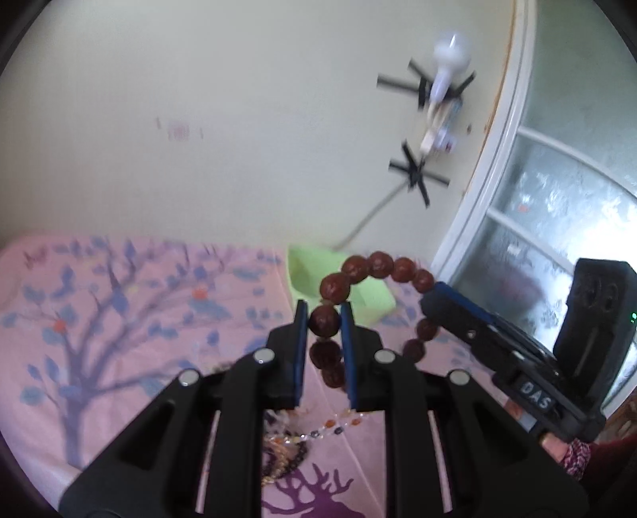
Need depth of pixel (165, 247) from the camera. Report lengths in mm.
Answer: 392
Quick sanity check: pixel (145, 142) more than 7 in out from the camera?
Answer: yep
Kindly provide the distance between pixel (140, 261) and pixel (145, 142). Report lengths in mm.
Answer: 200
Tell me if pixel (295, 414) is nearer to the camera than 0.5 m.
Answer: yep
